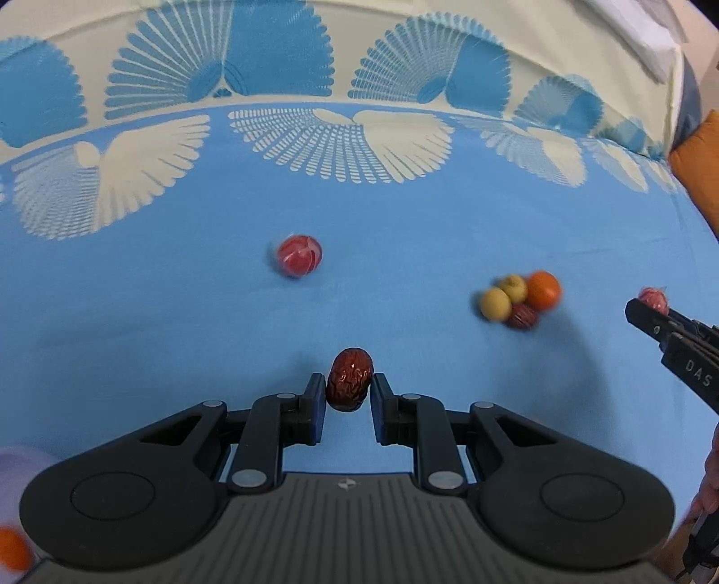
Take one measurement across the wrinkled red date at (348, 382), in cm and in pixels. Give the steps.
True span ≈ 3.2 cm
Edge pixels: (339, 411), (359, 348)
Span in pixels = √((359 − 339)² + (411 − 348)²) = 66 px
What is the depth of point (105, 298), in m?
0.214
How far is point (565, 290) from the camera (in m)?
0.290
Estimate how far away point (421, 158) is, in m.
0.350
